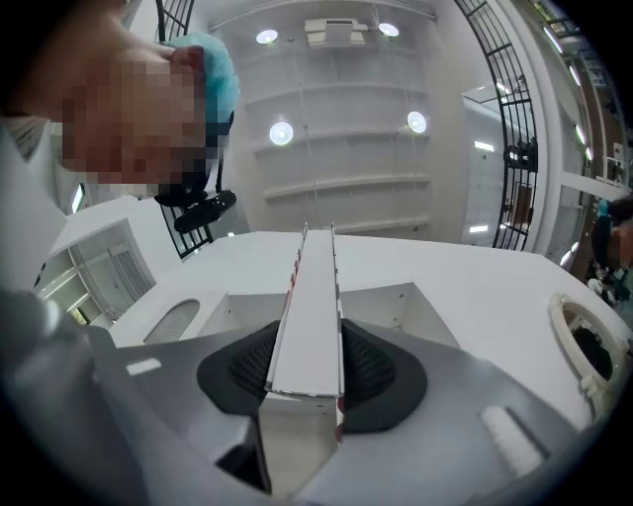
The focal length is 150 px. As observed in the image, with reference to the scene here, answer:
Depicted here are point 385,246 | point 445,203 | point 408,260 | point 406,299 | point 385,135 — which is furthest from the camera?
point 445,203

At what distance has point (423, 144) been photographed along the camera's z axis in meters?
2.937

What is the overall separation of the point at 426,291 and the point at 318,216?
3613mm

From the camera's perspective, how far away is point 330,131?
284.7 cm

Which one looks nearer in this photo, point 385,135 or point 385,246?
point 385,246

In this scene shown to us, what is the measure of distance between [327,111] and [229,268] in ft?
11.239

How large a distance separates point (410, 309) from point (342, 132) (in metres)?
3.745

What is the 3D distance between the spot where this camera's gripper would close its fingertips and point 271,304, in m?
0.479

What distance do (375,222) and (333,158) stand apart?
2.003 m

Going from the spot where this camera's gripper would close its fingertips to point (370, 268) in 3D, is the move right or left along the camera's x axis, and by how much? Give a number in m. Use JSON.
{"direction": "right", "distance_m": 0.389}

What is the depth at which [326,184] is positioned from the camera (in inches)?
139.65

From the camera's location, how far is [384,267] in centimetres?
96.8

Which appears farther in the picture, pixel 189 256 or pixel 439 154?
pixel 439 154

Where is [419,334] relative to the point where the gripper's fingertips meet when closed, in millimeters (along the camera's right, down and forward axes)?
(361, 238, 294)

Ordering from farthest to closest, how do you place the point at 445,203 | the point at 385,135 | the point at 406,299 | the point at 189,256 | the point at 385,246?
the point at 445,203 → the point at 385,135 → the point at 189,256 → the point at 385,246 → the point at 406,299

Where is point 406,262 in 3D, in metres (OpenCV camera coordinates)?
(0.664, 0.102, 0.973)

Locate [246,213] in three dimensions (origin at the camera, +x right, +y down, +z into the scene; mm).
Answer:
(-1566, -794, 3232)

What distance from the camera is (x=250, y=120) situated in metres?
2.346

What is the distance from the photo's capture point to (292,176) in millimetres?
3449

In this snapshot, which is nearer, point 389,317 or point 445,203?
point 389,317

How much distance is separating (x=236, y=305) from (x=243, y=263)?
0.843 metres

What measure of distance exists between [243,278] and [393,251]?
1207 mm

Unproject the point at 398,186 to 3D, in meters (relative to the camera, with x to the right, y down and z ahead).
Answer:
(2.234, -1.664, 3.536)

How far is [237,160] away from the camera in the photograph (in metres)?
3.074

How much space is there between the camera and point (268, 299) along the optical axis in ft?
1.710

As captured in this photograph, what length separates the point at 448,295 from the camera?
0.615m

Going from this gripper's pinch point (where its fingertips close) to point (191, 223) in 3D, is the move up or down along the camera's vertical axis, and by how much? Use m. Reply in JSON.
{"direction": "up", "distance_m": 0.089}
